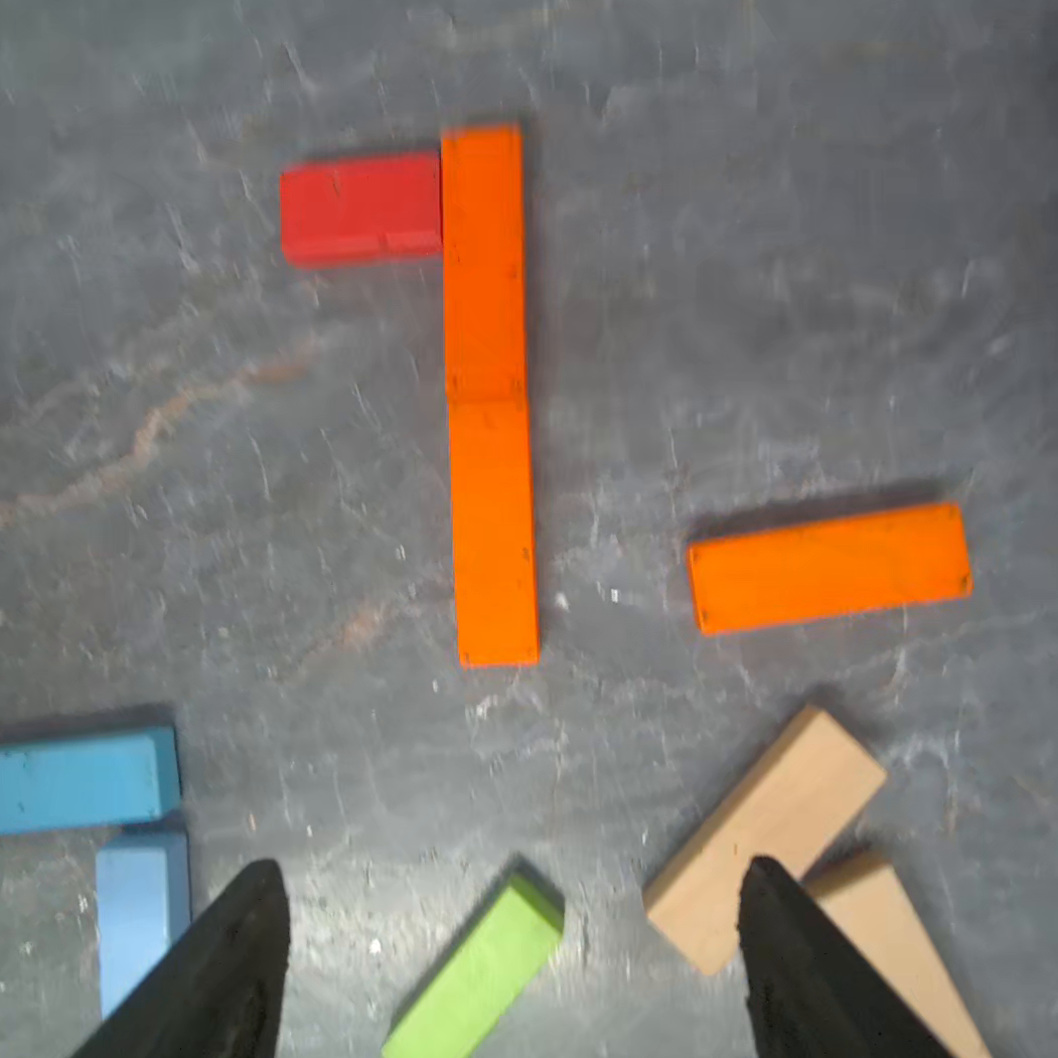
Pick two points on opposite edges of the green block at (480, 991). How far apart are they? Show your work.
True span ≈ 2.7 cm
Edge pixels: (444, 963), (505, 1011)
Span in pixels = √((505 - 444)² + (1011 - 963)²) = 78 px
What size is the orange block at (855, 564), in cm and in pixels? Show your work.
True span ≈ 9.1 cm
Edge pixels: (692, 590), (965, 548)
Span in pixels = √((965 - 692)² + (590 - 548)²) = 276 px
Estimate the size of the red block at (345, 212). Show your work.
True span ≈ 6.0 cm
Edge pixels: (281, 219), (440, 202)
Span in pixels = √((440 - 281)² + (219 - 202)²) = 160 px
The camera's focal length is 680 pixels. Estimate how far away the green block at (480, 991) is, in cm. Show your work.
Distance from the camera = focal length × true span / span in pixels = 680 × 2.7 / 78 = 23.5 cm
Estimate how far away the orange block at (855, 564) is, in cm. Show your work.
Distance from the camera = focal length × true span / span in pixels = 680 × 9.1 / 276 = 22.4 cm
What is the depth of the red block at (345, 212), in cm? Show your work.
Distance from the camera = focal length × true span / span in pixels = 680 × 6.0 / 160 = 25.5 cm
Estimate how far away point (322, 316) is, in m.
0.265
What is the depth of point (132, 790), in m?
0.254
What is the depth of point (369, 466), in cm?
26.2
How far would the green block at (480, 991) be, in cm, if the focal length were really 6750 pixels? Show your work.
Distance from the camera = focal length × true span / span in pixels = 6750 × 2.7 / 78 = 233.7 cm
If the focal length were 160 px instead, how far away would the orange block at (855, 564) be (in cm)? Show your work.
Distance from the camera = focal length × true span / span in pixels = 160 × 9.1 / 276 = 5.3 cm
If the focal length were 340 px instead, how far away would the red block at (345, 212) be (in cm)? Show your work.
Distance from the camera = focal length × true span / span in pixels = 340 × 6.0 / 160 = 12.8 cm
